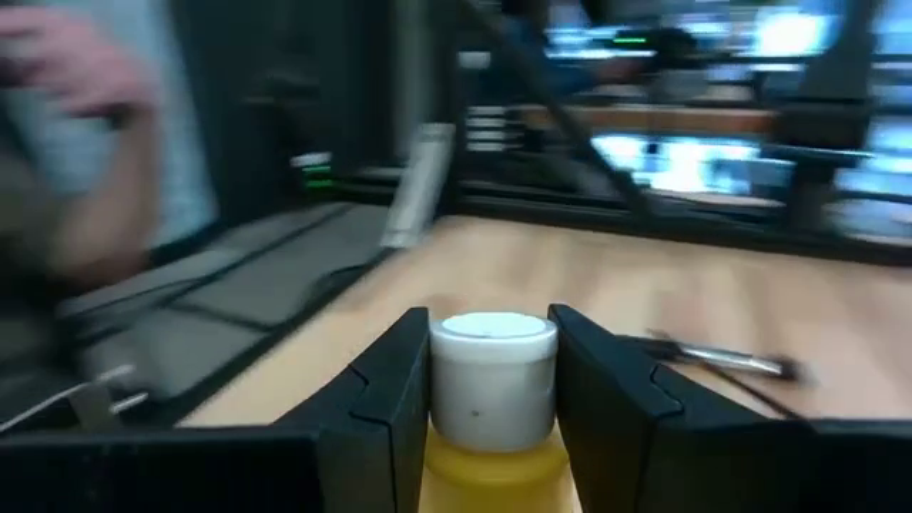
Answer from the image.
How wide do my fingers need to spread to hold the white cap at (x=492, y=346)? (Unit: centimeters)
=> Width-wise, the white cap at (x=492, y=346) comes in at 2.3 cm.
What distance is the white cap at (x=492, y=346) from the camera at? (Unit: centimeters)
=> The estimated depth of the white cap at (x=492, y=346) from the camera is 8.4 cm.
